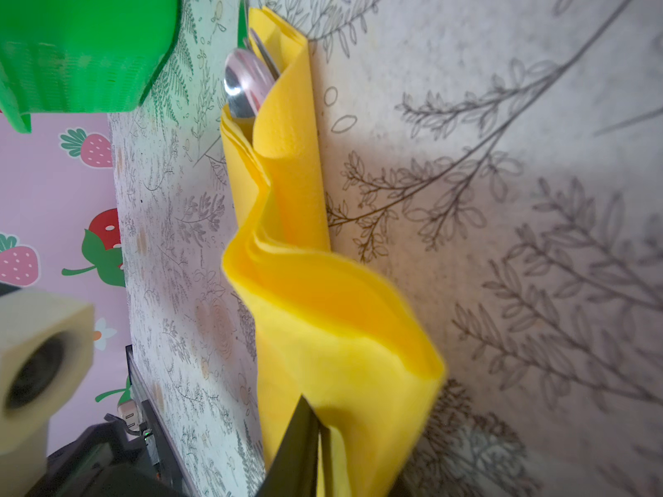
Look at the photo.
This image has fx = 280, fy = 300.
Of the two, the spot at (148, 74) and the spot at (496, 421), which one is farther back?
the spot at (148, 74)

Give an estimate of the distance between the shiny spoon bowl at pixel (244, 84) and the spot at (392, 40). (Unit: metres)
roughly 0.05 meters

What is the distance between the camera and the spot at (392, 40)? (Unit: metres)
roughly 0.07 meters

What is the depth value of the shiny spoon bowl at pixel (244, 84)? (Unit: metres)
roughly 0.10 meters

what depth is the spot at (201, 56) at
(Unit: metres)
roughly 0.17 meters

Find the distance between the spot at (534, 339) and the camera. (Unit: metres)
roughly 0.06 meters

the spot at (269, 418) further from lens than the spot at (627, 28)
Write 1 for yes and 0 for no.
1

